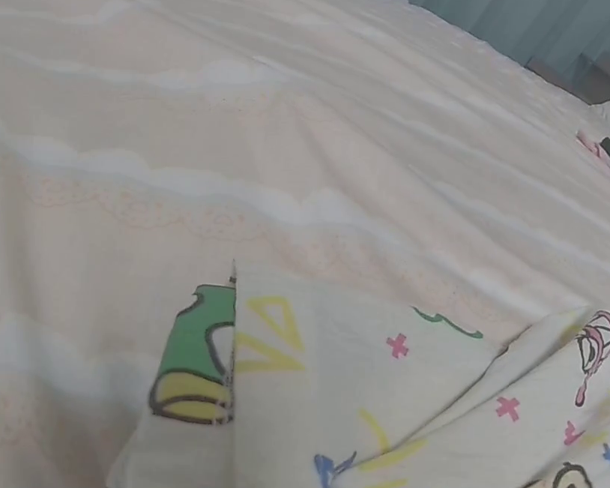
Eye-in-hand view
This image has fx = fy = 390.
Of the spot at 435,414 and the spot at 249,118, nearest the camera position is the spot at 435,414.
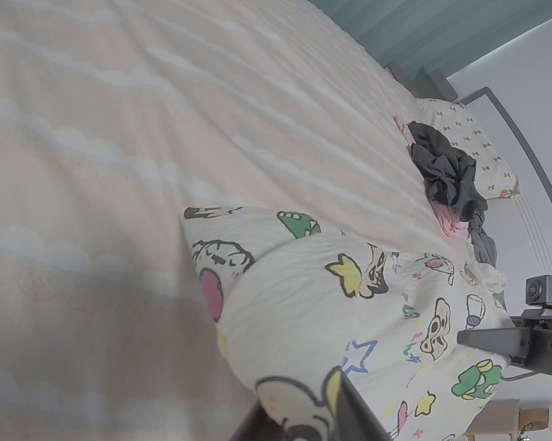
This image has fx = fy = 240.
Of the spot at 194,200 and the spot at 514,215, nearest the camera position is the spot at 194,200.
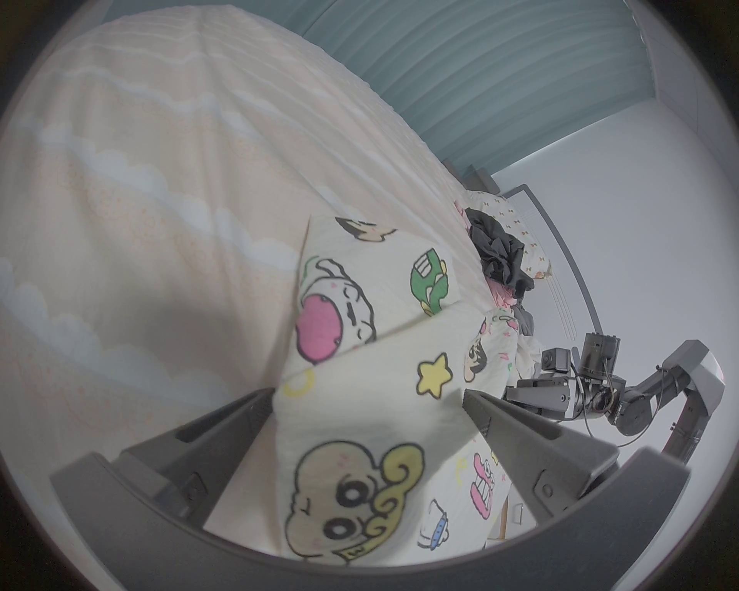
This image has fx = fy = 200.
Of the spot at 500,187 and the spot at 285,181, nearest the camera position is the spot at 285,181.
